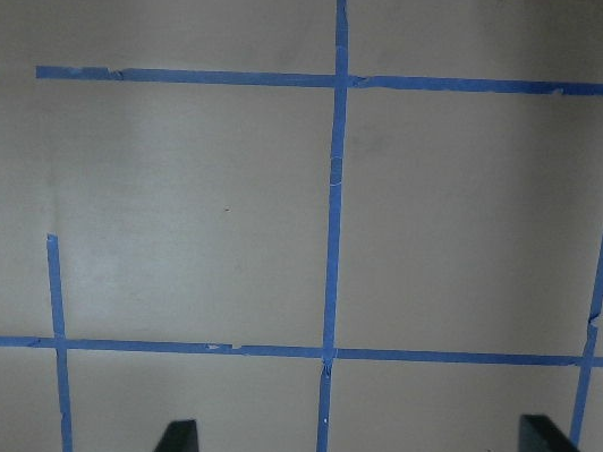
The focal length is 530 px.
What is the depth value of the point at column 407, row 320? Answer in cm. I'd say 46.8cm.
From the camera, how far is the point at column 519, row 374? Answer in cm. About 47.5cm.
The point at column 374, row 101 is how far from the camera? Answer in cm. Looks like 43.0cm.
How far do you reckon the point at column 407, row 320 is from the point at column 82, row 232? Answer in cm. It's about 29.6cm.
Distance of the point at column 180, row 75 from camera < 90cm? Yep
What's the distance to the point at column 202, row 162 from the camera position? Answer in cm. I'd say 44.6cm.
